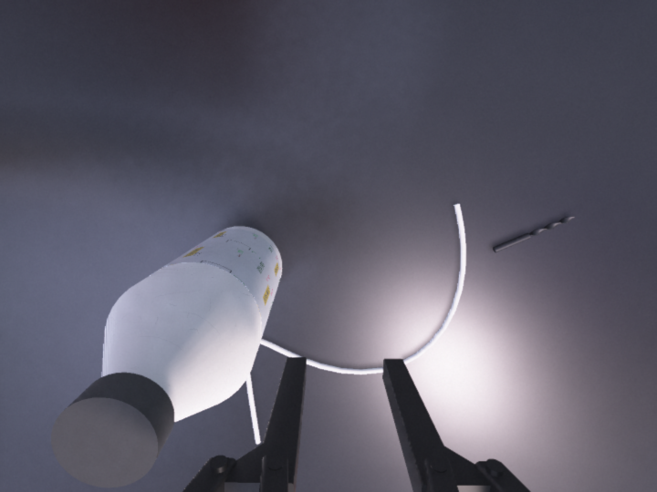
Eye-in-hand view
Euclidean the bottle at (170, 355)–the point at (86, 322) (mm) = 232
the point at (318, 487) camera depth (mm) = 347
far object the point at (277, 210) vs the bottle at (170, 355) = point at (277, 210)
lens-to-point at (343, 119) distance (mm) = 279
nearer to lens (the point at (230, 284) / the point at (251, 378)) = point at (230, 284)
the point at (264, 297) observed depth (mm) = 201
